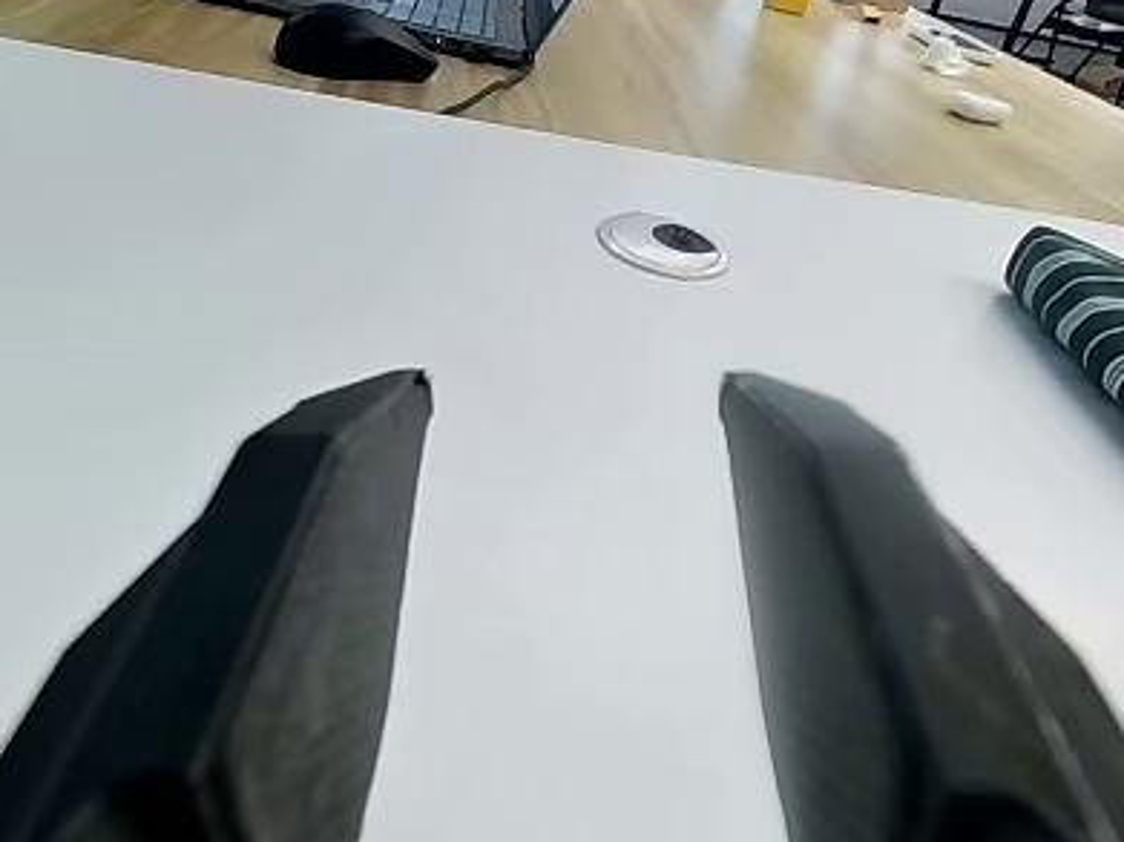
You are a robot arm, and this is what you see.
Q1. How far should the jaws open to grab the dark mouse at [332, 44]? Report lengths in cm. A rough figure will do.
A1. About 4 cm.

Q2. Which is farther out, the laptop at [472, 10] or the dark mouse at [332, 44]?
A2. The laptop.

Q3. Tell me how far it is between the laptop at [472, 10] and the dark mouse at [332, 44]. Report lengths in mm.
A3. About 179 mm.

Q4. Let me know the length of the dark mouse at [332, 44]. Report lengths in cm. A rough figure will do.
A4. About 8 cm.

